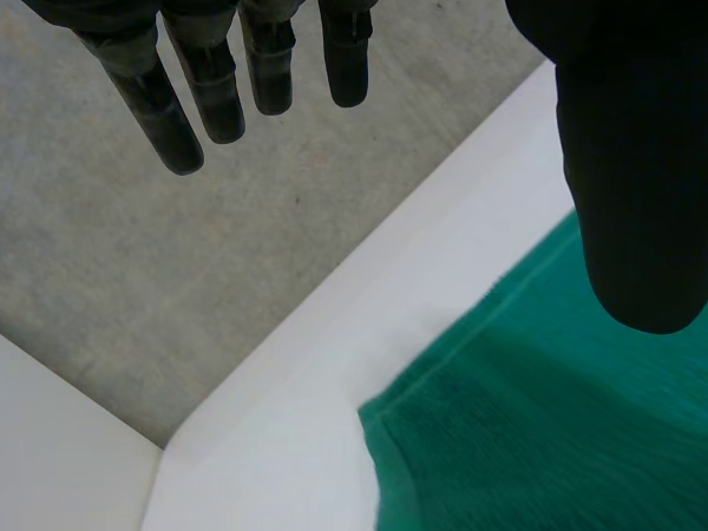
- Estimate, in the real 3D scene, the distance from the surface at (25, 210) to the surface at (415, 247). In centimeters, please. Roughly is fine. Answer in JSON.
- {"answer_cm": 45}
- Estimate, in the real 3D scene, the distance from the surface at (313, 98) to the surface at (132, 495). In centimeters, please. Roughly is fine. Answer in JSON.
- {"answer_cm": 50}
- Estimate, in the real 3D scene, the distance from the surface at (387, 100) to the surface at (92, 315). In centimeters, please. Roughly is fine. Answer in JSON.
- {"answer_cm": 46}
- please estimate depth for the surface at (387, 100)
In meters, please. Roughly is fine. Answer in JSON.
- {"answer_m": 0.61}
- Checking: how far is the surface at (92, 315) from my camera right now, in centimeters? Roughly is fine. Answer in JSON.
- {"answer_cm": 57}
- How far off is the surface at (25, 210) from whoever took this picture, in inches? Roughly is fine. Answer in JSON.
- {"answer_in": 21}
